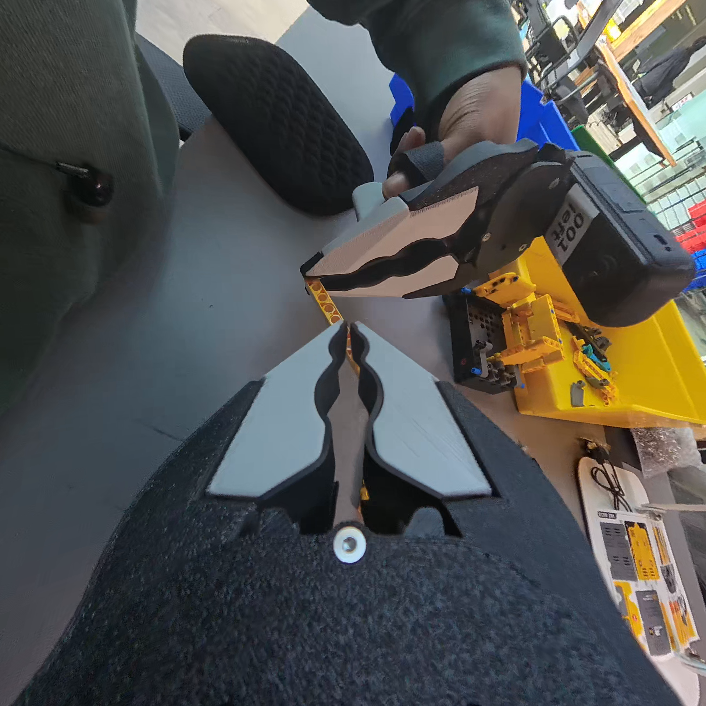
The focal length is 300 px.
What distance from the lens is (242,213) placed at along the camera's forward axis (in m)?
0.230

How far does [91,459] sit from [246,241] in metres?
0.164

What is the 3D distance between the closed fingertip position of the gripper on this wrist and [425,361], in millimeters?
146

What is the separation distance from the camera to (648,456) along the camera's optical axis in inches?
16.95

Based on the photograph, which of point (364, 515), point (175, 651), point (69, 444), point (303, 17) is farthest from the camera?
point (303, 17)

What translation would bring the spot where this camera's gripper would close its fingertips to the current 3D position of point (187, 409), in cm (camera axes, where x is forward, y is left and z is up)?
(1.5, 9.4, -4.7)

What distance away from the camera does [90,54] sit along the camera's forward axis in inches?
4.07

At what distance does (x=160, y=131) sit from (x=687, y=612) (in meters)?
0.709

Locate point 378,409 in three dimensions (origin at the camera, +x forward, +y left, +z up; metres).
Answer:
(0.098, -0.008, -0.019)

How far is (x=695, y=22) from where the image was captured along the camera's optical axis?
4163 millimetres

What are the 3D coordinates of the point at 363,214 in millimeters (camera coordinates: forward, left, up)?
(171, -6, 80)

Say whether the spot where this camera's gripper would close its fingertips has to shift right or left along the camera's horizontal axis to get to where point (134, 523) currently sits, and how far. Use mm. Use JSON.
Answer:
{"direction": "left", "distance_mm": 43}

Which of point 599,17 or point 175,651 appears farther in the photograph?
point 599,17

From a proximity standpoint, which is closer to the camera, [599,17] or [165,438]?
[165,438]

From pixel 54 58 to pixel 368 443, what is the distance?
0.502 ft

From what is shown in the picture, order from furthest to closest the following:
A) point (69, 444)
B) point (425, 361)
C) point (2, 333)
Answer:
point (425, 361) → point (69, 444) → point (2, 333)

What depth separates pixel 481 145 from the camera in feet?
0.485

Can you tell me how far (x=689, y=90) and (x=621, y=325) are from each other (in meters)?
7.109

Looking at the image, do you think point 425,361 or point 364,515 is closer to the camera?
point 364,515

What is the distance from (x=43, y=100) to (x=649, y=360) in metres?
0.643

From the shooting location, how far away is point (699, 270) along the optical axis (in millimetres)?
3374

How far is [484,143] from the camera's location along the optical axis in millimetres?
149

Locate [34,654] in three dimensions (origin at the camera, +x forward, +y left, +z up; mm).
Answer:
(114, 123, -116)

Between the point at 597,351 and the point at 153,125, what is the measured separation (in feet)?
1.855

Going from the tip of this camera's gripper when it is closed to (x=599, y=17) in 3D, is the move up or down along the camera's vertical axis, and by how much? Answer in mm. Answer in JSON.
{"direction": "up", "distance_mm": 2487}

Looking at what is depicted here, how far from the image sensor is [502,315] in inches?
12.89

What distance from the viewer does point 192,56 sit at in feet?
0.790
